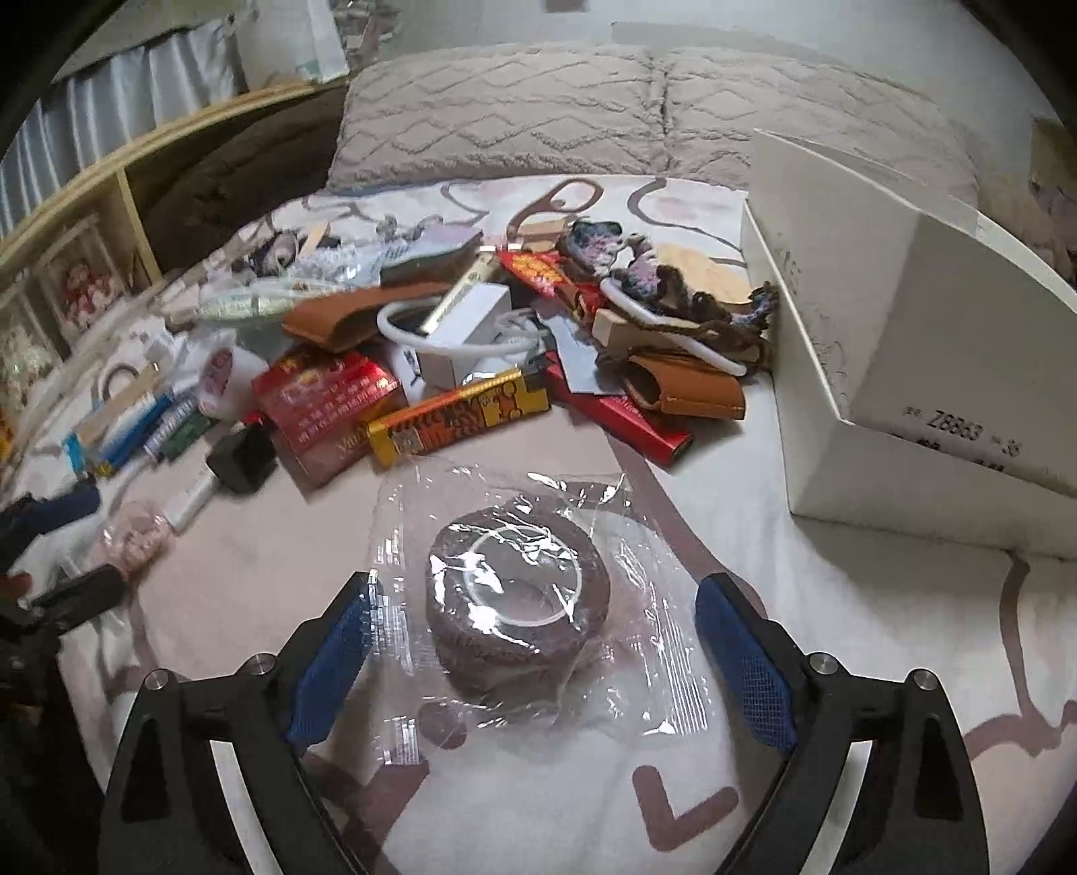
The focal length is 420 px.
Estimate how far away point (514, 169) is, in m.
0.557
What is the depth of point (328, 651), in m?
0.076
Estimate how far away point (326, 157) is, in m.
0.603
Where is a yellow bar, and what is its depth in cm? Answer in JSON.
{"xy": [458, 414], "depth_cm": 16.6}
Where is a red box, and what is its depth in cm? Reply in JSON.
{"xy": [324, 404], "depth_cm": 16.1}
